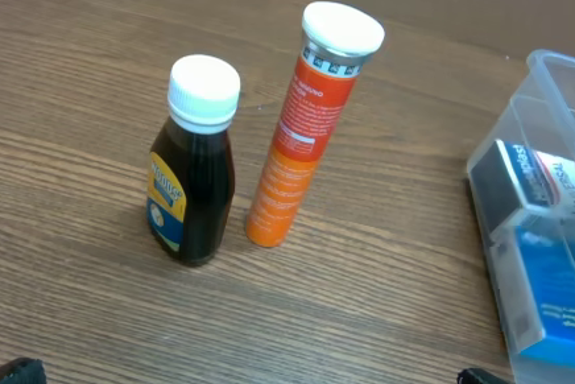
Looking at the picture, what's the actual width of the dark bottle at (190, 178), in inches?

1.6 inches

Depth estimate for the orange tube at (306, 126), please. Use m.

0.199 meters

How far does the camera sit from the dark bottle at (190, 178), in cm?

20.1 centimeters

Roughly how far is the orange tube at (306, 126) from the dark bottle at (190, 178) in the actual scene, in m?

0.059 meters

